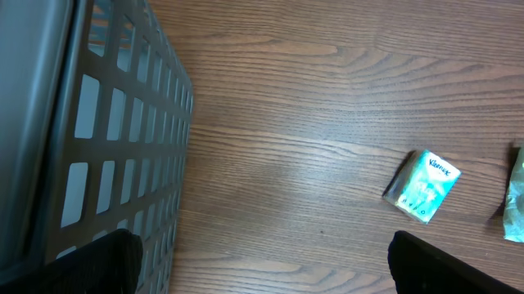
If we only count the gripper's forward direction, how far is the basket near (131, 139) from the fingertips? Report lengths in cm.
6.7

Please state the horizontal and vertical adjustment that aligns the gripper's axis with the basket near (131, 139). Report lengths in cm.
7.4 to the left; 1.0 up

